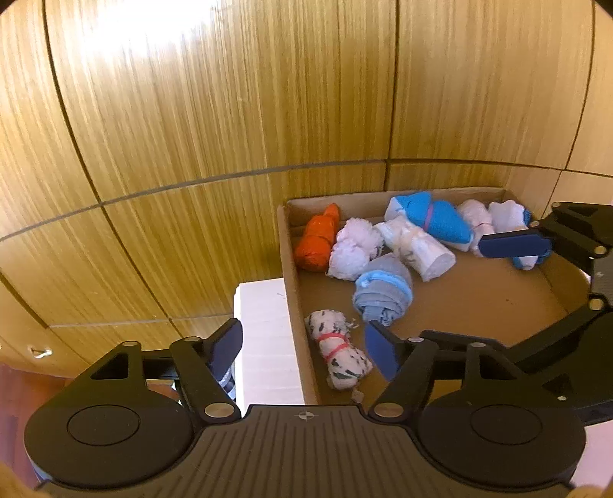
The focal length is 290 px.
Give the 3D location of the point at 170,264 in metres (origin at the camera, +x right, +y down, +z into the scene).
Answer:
(-0.183, 0.005, 0.371)

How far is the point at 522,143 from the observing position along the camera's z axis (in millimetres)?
268

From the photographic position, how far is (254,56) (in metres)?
0.212

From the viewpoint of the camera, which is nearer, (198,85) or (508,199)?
(198,85)

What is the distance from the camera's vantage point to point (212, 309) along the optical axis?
1.465ft

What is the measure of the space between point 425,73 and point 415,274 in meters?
0.208

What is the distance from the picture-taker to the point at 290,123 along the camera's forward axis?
26.4cm

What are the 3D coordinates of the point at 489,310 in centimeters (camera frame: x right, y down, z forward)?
(18.4, 4.8, 23.5)

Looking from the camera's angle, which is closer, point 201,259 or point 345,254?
point 345,254

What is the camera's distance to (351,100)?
0.815 feet

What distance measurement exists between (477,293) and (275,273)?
0.259 meters

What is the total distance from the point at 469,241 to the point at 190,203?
31.9 cm

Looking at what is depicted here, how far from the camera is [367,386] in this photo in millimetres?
199

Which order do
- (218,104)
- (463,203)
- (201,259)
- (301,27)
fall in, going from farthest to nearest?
(201,259)
(463,203)
(218,104)
(301,27)

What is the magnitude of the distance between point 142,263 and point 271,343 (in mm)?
246

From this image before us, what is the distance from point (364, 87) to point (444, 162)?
136 millimetres

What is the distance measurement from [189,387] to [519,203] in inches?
15.97

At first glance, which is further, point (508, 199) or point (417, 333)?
point (508, 199)

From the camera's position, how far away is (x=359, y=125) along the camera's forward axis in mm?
268

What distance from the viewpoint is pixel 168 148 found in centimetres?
26.9

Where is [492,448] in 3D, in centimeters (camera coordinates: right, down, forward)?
(4.0, 4.0, 4.0)

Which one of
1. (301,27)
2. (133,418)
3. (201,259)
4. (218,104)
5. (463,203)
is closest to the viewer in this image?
(133,418)

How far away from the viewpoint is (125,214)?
1.014ft
